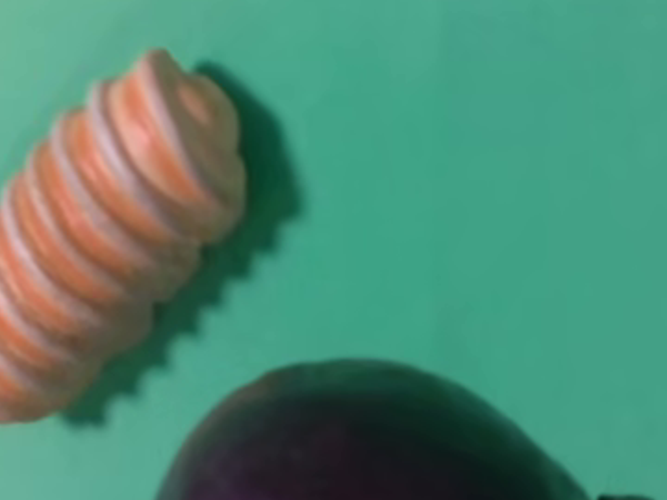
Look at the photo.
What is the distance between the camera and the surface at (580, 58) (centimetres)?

29.6 centimetres.

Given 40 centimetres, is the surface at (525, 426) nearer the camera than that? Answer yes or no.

Yes.

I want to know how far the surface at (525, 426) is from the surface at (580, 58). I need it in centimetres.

10.1 centimetres.

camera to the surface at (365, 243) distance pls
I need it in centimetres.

32.9 centimetres.

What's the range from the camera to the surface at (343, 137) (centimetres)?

32.9 centimetres.

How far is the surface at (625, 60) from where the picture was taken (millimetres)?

290 millimetres.

